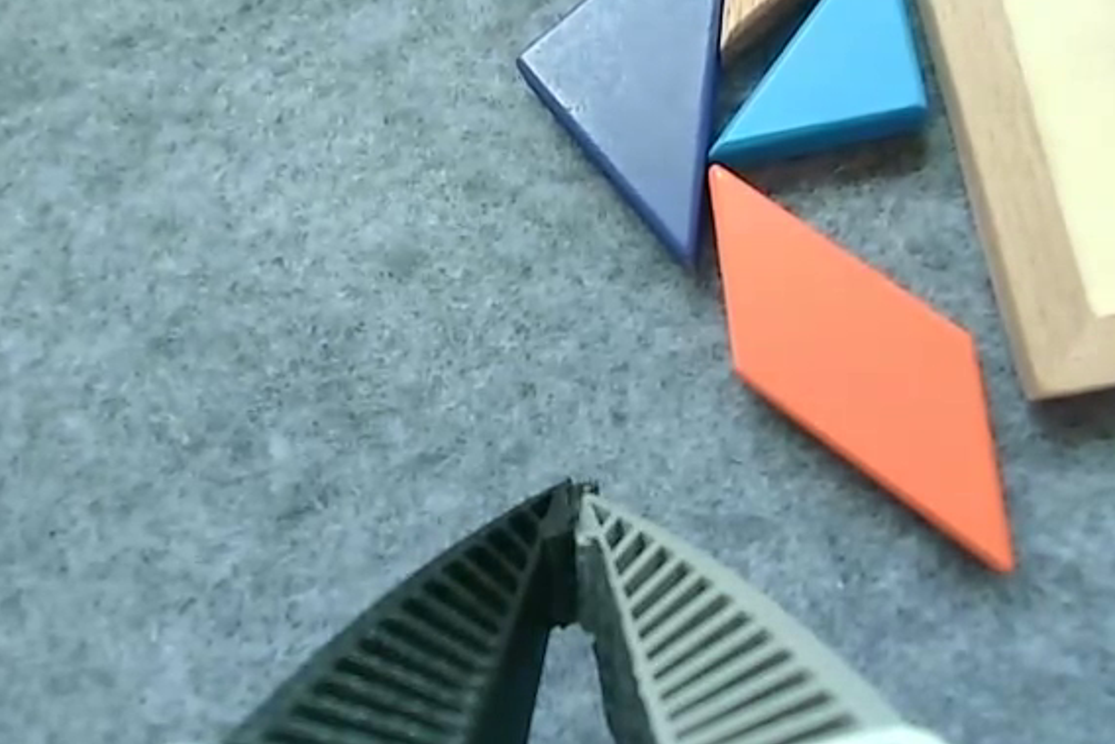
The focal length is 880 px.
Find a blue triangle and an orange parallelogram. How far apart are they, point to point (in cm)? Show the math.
Blue triangle: pixel (623, 71), depth ≈ 14.6 cm
Orange parallelogram: pixel (833, 342), depth ≈ 13.3 cm
Offset in the image plane ≈ 5.5 cm
Depth offset = 14.6 - 13.3 = 1.3 cm
Distance = sqrt(offset in the image plane^2 + depth offset^2) = sqrt(5.5^2 + 1.3^2) = 5.7 cm
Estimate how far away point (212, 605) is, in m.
0.158
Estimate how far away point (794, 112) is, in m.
0.139
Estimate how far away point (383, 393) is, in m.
0.157
